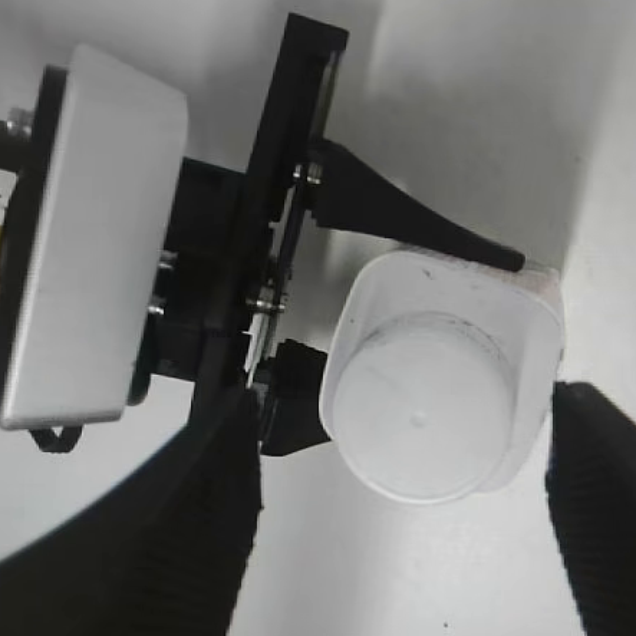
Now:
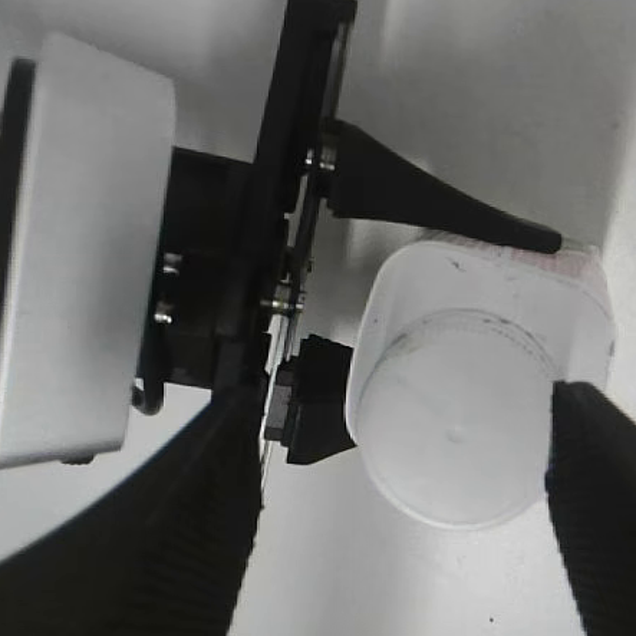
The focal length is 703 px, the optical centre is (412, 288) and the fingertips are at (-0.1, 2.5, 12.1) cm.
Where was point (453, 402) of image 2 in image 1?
[419, 388]
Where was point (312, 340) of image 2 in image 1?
[288, 344]
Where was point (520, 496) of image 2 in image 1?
[476, 474]
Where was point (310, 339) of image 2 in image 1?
[287, 343]
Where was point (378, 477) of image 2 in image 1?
[347, 454]
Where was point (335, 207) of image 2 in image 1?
[319, 218]
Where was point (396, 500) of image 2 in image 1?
[364, 476]
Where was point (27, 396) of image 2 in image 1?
[40, 368]
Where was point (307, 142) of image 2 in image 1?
[296, 158]
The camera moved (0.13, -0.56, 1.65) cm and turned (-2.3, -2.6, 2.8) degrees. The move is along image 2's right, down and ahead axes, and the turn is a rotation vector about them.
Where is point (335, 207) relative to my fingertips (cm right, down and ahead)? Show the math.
Same point in image 1: (319, 218)
Lens distortion: small
Corrected for the turn = (319, 218) rotated by (2.3, 2.6, -2.8) degrees = (347, 194)
Shift in y = 194 - 207 = -13 px
Pixels from centre = 194 - 288 = -94 px
Depth = (focal length * move down - pixels from centre * move ahead) / shift = (703 * (-0.56) - (-94) * 1.65) / (-13) = (-393.68 - (-155.1)) / (-13) = -238.58 / (-13) = 18.4 cm
Right of the camera = (x - centre x) * depth / focal length = (335 - 412) * 18.4 / 703 = -2.0 cm
Down from the camera = (y - centre y) * depth / focal length = (207 - 288) * 18.4 / 703 = -2.1 cm
Offset = (right, down, depth) - fingertips = (-2.0, -2.1, 18.4) - (-0.1, 2.5, 12.1) = (-1.9, -4.6, 6.3) cm
Would closing now pinch that exact spot? no
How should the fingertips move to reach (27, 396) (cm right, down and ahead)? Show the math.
Same point in image 1: (40, 368)
Lens distortion: small
Corrected for the turn = (40, 368) rotated by (2.3, 2.6, -2.8) degrees = (85, 355)
Shift in x = 85 - 27 = 58 px
Pixels from centre = 85 - 412 = -327 px
Depth = (focal length * move right - pixels from centre * move ahead) / shift = (703 * 0.13 - (-327) * 1.65) / 58 = (91.39 - (-539.55)) / 58 = 630.94 / 58 = 10.9 cm
Right of the camera = (x - centre x) * depth / focal length = (27 - 412) * 10.9 / 703 = -6.0 cm
Down from the camera = (y - centre y) * depth / focal length = (396 - 288) * 10.9 / 703 = 1.7 cm
Offset = (right, down, depth) - fingertips = (-6.0, 1.7, 10.9) - (-0.1, 2.5, 12.1) = (-5.9, -0.8, -1.2) cm
Would closing now pinch that exact spot? no
